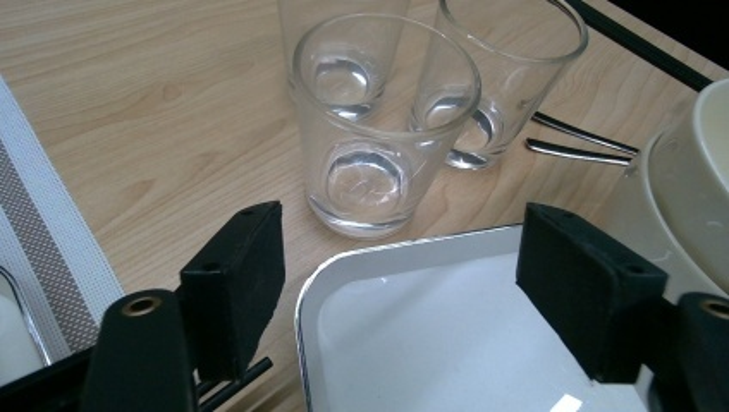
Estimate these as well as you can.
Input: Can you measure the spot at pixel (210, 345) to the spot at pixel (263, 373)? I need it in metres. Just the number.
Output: 0.098
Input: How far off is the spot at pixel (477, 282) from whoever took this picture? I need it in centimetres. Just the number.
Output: 18.7
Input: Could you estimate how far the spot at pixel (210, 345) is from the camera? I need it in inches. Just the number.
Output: 2.7
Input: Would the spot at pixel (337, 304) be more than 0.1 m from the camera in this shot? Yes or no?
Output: Yes.
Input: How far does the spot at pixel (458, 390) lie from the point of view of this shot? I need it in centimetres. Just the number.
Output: 15.9
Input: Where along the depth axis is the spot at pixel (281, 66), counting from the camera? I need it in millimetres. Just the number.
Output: 261
